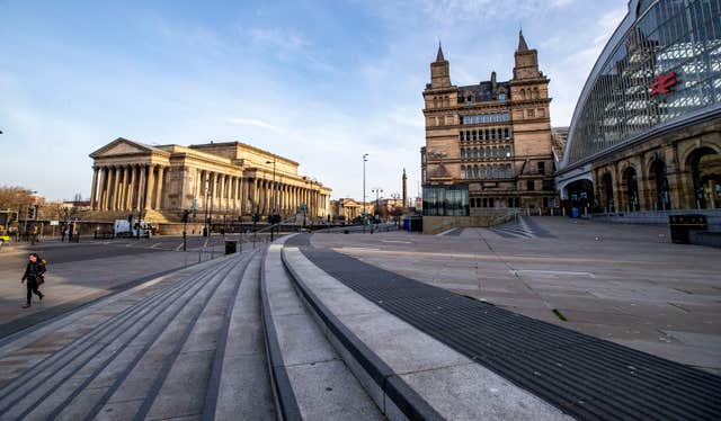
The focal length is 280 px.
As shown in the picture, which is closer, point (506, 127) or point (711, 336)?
point (711, 336)

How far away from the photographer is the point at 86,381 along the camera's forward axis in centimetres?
317

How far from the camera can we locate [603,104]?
128 feet

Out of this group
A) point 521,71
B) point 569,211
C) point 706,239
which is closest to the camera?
point 706,239

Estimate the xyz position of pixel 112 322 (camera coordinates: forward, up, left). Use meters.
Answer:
(5.77, -2.30, 5.11)

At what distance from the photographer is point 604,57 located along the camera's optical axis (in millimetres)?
39000

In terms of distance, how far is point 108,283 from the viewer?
35.6ft

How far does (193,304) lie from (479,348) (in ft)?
20.4

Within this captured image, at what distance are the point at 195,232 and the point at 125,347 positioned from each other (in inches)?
2022

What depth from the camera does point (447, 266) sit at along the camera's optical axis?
888 cm

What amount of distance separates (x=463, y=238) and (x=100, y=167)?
257 feet

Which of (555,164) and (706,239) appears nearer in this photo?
(706,239)

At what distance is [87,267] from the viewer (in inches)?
574

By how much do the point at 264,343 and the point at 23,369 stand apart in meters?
3.65

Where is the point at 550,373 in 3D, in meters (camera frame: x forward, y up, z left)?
(2.19, -1.27, -1.48)

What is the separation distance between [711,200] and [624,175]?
28.3 feet

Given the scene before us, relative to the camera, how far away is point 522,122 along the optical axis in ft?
181

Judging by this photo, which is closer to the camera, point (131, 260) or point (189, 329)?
point (189, 329)

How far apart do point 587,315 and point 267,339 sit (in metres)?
4.43

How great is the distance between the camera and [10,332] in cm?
592

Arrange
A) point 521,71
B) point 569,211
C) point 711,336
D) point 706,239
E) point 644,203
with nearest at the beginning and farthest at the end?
1. point 711,336
2. point 706,239
3. point 644,203
4. point 569,211
5. point 521,71

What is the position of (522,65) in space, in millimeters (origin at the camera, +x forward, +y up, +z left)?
(56094, 28937, -32315)

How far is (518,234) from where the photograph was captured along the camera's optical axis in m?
23.5
